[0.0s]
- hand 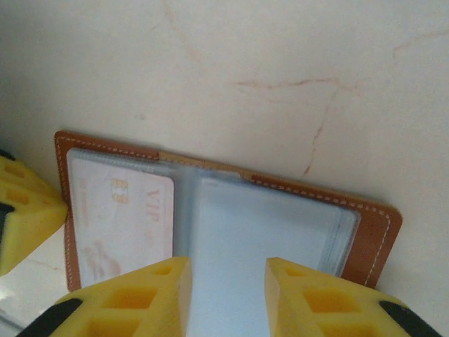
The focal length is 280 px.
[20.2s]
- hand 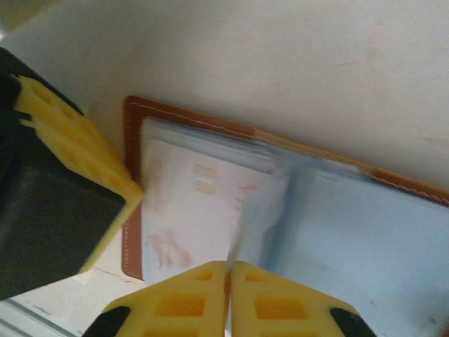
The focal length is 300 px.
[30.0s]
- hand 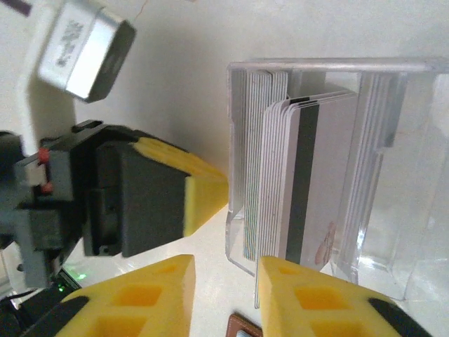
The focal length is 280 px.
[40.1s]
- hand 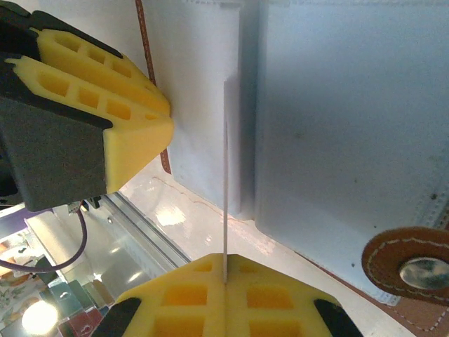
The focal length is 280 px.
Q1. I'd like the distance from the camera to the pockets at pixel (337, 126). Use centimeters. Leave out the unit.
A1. 8.5

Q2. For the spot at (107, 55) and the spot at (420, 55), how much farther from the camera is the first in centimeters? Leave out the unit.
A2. 6.6

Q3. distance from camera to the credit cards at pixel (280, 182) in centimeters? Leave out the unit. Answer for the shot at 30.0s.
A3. 10.4

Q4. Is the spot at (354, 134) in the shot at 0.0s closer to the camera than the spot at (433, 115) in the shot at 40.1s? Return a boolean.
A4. False

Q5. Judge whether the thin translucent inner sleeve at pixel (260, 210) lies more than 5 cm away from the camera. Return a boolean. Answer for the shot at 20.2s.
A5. True

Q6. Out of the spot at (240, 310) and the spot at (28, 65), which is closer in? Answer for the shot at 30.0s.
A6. spot at (28, 65)

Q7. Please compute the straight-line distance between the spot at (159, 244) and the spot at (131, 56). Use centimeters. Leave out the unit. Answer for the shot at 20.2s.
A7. 8.8

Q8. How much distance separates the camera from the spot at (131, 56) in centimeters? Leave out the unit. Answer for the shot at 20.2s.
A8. 12.1

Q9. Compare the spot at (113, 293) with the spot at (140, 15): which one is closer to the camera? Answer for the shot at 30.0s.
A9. spot at (113, 293)

